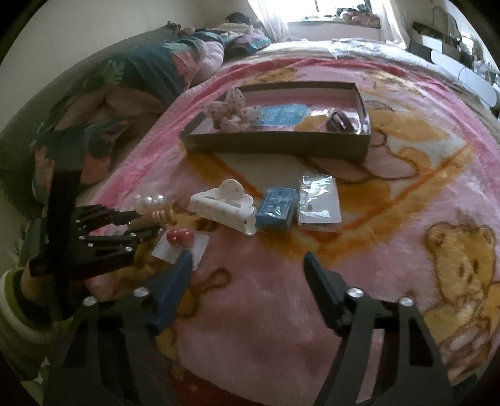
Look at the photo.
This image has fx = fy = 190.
how far away is the white card at x=165, y=251 from the camera in this shot
Answer in centimeters.
~19.1 centimetres.
What's the distance to the small blue box at x=277, y=209 from the camera position in centimeters?
~16.7 centimetres.
Exceeds 8 centimetres in width: the small blue box at x=277, y=209?
No.
